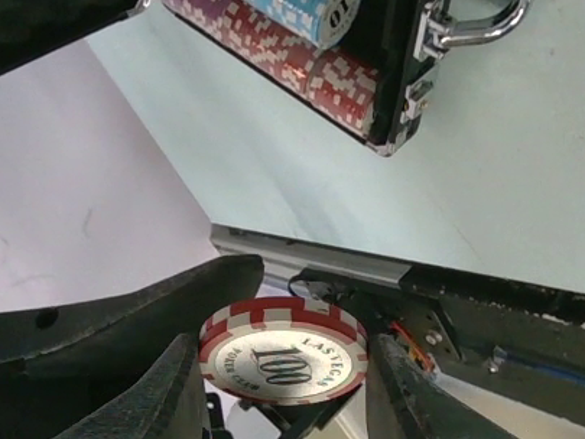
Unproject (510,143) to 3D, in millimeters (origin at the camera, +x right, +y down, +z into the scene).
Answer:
(119, -41, 343)

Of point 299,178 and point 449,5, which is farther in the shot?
point 299,178

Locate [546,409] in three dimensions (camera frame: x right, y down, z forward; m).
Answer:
(0.203, 0.152, 0.485)

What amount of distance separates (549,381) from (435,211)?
15.9 centimetres

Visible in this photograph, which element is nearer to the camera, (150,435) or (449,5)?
(150,435)

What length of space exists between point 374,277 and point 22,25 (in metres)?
0.344

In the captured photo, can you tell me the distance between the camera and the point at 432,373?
600 mm

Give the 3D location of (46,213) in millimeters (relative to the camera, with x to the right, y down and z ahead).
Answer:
(-286, -7, 724)

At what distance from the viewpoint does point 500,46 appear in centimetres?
30.7

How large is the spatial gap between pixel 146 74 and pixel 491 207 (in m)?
0.398

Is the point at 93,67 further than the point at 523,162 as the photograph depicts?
Yes

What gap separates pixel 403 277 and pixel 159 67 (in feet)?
0.997

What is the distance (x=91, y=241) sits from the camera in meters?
0.755

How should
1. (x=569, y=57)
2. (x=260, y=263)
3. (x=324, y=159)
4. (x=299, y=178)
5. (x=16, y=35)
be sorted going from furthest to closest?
(x=299, y=178) > (x=324, y=159) > (x=16, y=35) > (x=569, y=57) > (x=260, y=263)

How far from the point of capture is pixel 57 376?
0.210 m

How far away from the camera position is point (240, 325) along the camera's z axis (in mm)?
133

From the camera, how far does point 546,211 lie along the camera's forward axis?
35.6cm

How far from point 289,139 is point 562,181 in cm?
23.7

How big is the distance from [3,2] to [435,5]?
10.60 inches

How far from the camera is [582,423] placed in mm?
463

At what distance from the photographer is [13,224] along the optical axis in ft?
2.308

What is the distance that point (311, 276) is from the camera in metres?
0.630

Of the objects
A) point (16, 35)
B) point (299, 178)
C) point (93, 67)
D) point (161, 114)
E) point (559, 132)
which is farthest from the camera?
point (93, 67)
